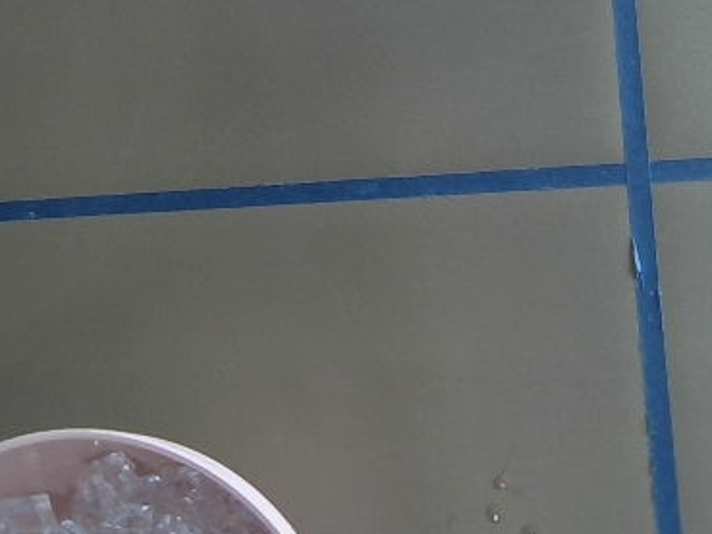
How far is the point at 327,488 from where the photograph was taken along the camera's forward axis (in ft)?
1.38

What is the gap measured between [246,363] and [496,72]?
181 millimetres

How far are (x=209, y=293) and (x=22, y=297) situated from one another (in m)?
0.10

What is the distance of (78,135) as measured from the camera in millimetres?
437

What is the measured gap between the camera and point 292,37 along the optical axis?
427 mm

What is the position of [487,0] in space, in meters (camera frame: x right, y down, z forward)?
(0.062, -0.126, 0.419)

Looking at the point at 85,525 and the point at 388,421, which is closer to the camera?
the point at 85,525

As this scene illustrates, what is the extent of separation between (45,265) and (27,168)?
0.05 metres

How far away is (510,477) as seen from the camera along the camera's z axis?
415 millimetres

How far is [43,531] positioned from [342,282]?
17.3 centimetres

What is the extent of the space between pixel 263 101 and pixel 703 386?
238 mm

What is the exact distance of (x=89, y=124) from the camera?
17.17 inches

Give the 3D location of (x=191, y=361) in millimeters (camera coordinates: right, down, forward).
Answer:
(-79, 45, 429)

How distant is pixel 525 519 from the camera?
1.357ft

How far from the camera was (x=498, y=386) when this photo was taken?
16.36 inches

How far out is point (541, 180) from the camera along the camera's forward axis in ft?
1.36

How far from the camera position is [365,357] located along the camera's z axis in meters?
0.42

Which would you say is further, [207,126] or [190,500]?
[207,126]

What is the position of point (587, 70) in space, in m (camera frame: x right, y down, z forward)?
(0.107, -0.091, 0.414)

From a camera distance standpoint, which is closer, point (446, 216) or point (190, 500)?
point (190, 500)
